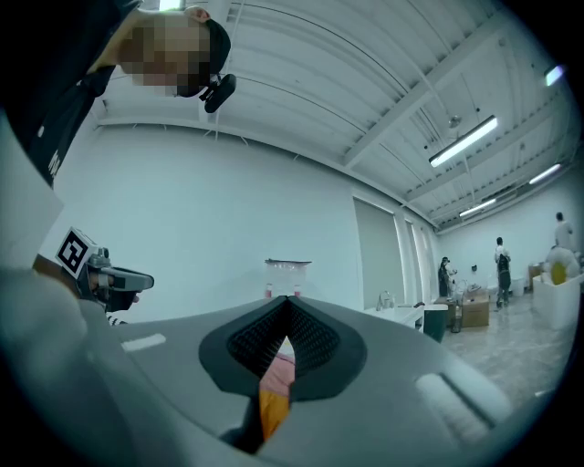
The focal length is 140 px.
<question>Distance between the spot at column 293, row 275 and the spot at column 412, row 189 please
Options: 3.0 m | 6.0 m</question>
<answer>3.0 m</answer>
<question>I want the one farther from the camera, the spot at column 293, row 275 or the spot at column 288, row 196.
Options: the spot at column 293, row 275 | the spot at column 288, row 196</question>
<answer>the spot at column 288, row 196</answer>
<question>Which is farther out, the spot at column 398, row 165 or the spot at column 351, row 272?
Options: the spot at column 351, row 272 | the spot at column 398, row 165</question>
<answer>the spot at column 398, row 165</answer>
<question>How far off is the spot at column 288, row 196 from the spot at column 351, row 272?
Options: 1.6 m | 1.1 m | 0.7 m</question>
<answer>1.1 m</answer>
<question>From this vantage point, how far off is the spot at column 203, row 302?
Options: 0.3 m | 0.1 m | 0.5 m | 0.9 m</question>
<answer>0.9 m</answer>
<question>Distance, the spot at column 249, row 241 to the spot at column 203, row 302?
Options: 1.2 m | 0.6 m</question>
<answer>0.6 m</answer>
